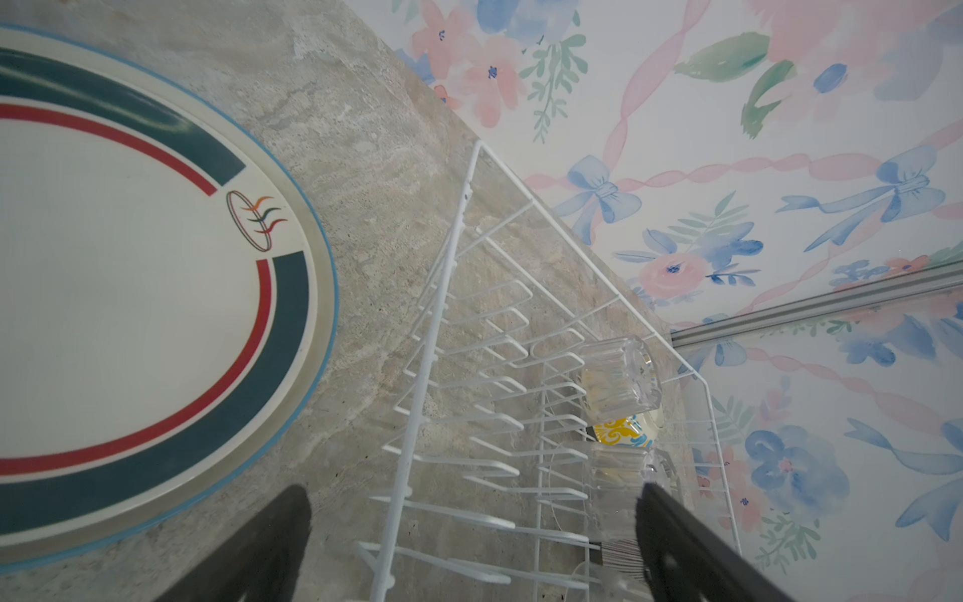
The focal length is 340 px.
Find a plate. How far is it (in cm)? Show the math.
Pixel: (168, 293)
Edge pixels: (168, 82), (168, 515)
Apparent size = 515 − 82 = 433 px
Actual size ≈ 19.7 cm
Depth = focal length × actual size / apparent size = 340 × 19.7 / 433 = 15.5 cm
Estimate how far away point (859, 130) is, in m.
0.421
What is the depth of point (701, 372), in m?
0.805
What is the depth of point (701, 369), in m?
0.808
